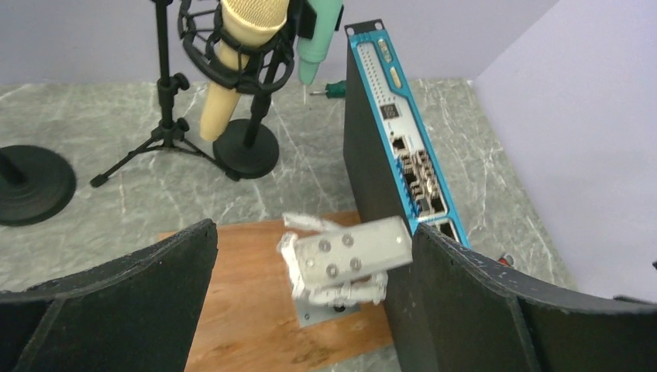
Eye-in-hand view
Quick one: depth of the small tripod stand at 164,132 (centimetres)? No need to be exact. Format: JSON
Answer:
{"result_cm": 46}
How far in the gripper's pointing direction does the grey-white bracket at 352,260 lie beyond the fingertips (centimetres)? No need to be exact. Format: JSON
Answer:
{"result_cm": 4}
Would moving the gripper 50cm in its pointing direction leave it still before the round-base stand at 247,149? Format: JSON
Answer:
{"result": false}
